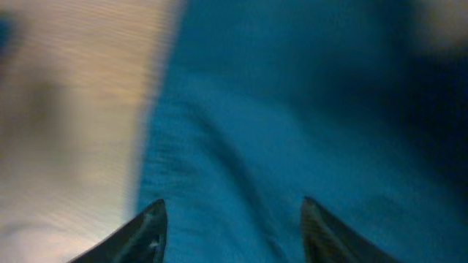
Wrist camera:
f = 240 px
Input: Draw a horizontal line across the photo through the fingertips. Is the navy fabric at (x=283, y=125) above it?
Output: yes
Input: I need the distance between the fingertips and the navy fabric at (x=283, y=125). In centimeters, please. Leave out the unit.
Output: 18.7
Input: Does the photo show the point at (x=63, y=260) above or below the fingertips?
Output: below
